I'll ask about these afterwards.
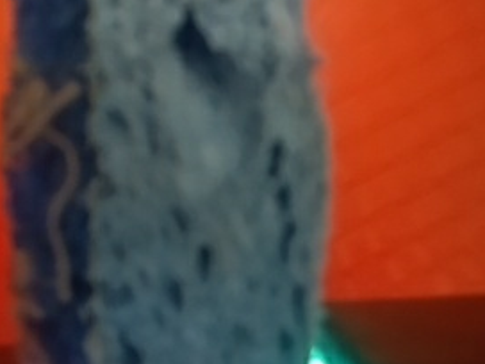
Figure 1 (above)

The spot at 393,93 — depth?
The estimated depth of the spot at 393,93 from the camera is 13.1cm.
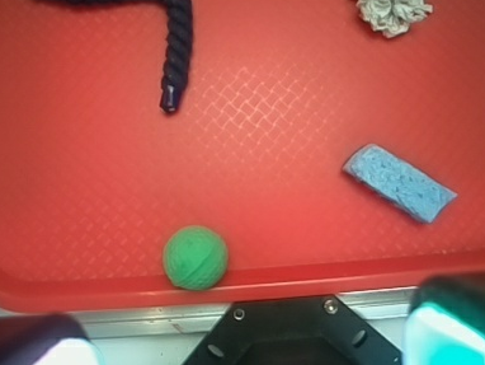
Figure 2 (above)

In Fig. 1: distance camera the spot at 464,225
Relative to the camera, the spot at 464,225 sits at a depth of 14.0cm.
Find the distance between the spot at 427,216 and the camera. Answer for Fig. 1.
From where the picture was taken, the spot at 427,216 is about 13.8cm away.
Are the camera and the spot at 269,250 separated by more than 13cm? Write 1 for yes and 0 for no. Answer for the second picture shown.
1
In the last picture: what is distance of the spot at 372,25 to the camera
From the lens, the spot at 372,25 is about 29.0cm away.
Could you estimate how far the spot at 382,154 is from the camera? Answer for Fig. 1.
The spot at 382,154 lies at roughly 13.3cm from the camera.
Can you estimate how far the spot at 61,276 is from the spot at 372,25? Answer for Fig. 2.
The vector from the spot at 372,25 to the spot at 61,276 has a length of 27.5cm.
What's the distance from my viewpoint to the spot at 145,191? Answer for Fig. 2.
Along the camera's viewing axis, the spot at 145,191 is 28.5cm out.
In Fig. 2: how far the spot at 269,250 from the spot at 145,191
distance from the spot at 269,250 to the spot at 145,191 is roughly 9.3cm
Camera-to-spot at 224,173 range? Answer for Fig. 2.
From the lens, the spot at 224,173 is about 28.6cm away.
